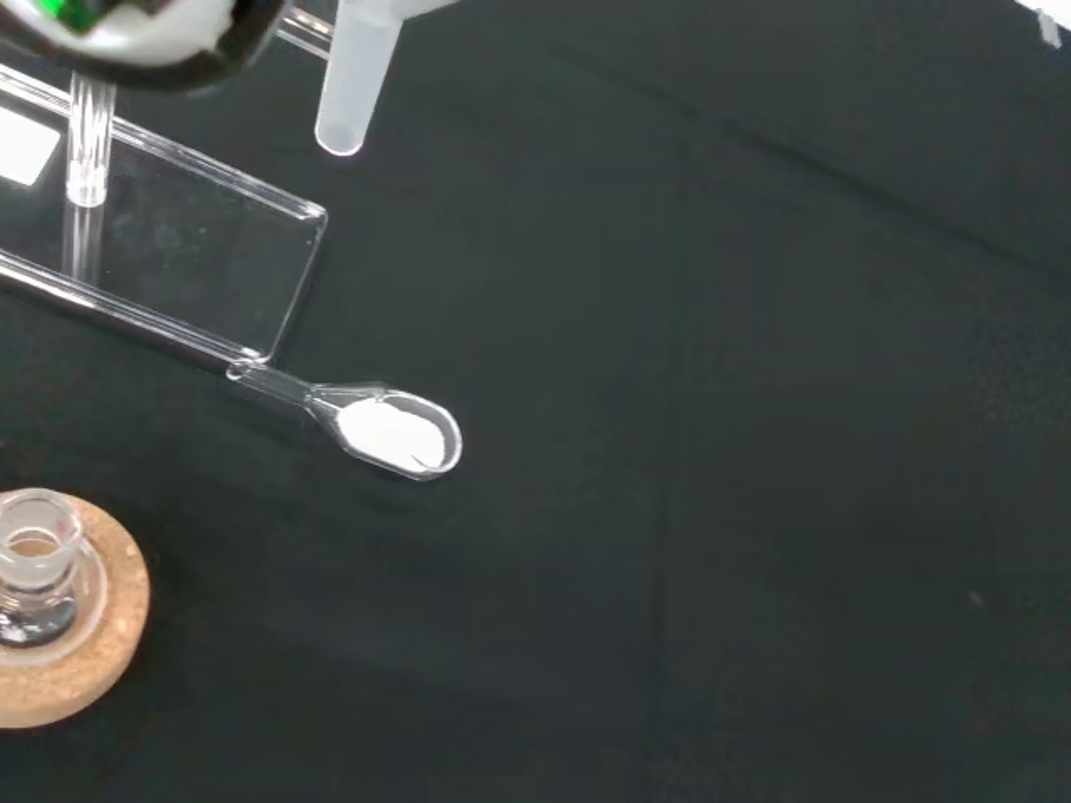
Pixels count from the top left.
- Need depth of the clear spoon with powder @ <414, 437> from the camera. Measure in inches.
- It's about 18.4 in away.
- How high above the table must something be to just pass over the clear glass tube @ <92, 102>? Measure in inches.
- Its top is 2.4 in up.
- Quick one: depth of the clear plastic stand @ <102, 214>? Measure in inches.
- The clear plastic stand @ <102, 214> sits about 18.1 in away.
